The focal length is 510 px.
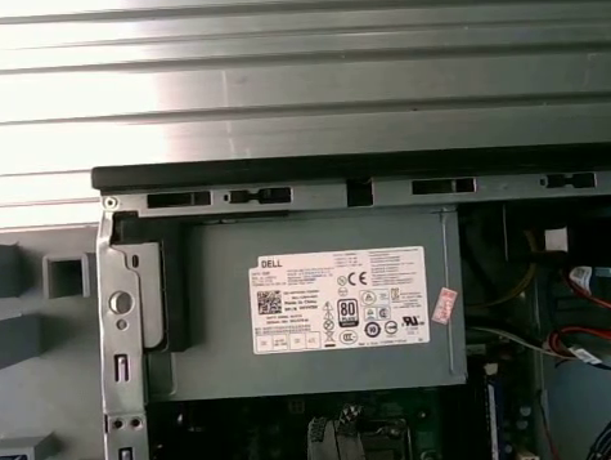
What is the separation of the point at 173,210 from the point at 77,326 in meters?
0.21

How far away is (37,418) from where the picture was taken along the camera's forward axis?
0.36 metres

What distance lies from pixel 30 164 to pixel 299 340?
0.901 feet

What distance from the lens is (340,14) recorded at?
389 millimetres

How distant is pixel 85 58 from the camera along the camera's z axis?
383 mm

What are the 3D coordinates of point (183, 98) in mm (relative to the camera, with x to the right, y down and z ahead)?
(-92, -98, 383)

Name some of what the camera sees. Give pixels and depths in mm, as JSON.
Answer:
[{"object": "fixture", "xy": [8, 352], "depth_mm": 323}]

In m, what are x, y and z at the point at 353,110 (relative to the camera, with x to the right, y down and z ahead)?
(0.036, -0.090, 0.385)

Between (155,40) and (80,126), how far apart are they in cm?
8.6

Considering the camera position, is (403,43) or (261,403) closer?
(261,403)

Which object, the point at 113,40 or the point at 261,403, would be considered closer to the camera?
the point at 261,403

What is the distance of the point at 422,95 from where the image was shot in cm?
38.7

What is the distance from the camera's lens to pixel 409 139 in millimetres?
385

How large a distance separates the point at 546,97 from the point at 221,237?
29.6 cm

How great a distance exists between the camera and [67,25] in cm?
38.4

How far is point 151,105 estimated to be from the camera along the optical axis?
382 millimetres

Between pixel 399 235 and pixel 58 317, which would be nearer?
pixel 399 235

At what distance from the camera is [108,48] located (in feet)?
1.26
